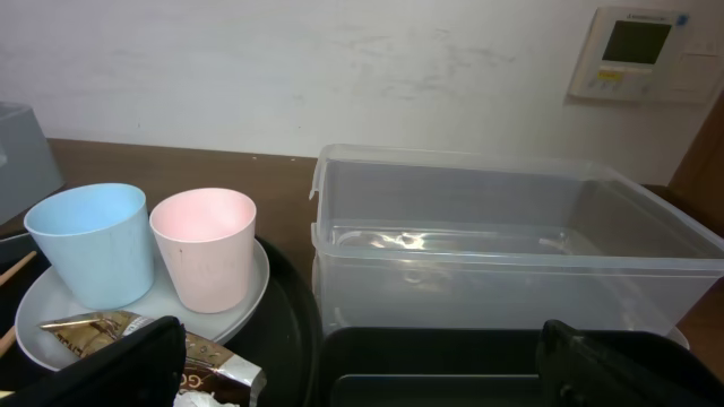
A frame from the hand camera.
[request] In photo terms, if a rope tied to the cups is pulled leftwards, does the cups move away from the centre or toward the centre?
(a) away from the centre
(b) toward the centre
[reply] (a) away from the centre
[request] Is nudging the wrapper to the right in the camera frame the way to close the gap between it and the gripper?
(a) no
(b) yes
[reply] (b) yes
